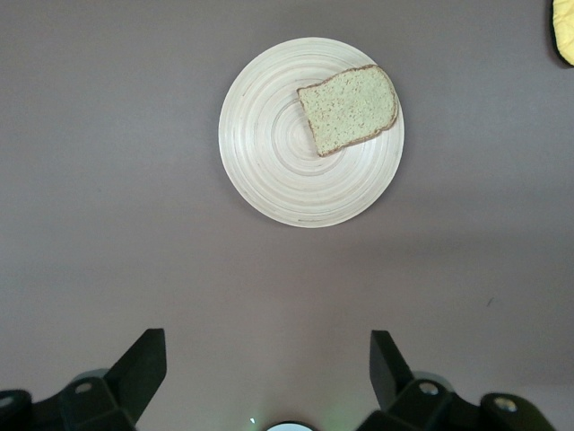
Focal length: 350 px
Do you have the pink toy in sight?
No
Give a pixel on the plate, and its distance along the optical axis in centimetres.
(270, 153), 60.3 cm
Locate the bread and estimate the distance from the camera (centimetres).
(350, 108), 55.5 cm
